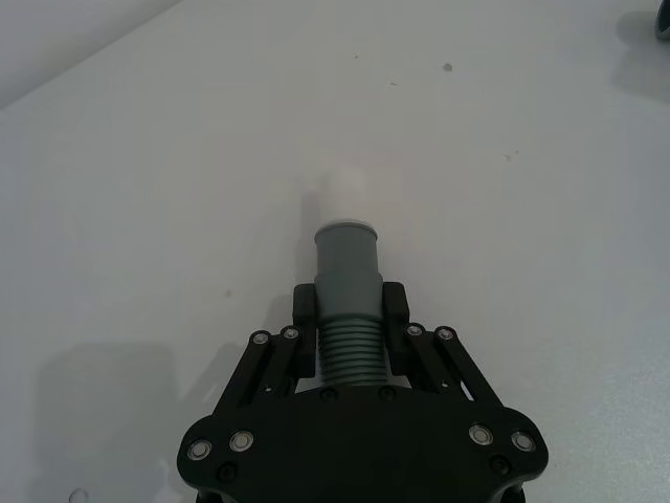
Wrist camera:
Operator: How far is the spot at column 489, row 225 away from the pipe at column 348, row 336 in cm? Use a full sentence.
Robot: The vector from the spot at column 489, row 225 to the pipe at column 348, row 336 has a length of 8.5 cm.
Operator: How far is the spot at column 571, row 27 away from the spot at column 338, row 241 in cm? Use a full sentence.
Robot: The vector from the spot at column 571, row 27 to the spot at column 338, row 241 has a length of 19.6 cm.
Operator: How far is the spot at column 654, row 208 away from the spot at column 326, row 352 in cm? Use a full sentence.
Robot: The vector from the spot at column 654, row 208 to the spot at column 326, row 352 has a length of 16.1 cm.
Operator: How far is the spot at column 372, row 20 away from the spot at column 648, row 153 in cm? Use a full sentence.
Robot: The vector from the spot at column 372, row 20 to the spot at column 648, row 153 has a length of 16.6 cm.
